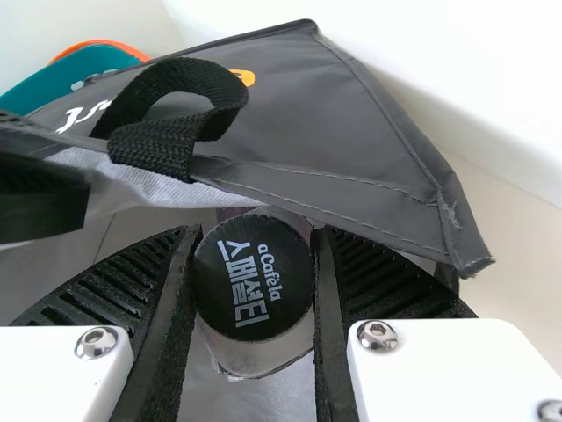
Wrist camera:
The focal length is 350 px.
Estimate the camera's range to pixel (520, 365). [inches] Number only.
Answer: 2.3
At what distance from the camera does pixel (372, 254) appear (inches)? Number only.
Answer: 3.9
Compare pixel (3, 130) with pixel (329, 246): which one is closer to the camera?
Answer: pixel (329, 246)
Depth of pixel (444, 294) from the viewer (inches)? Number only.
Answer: 3.2
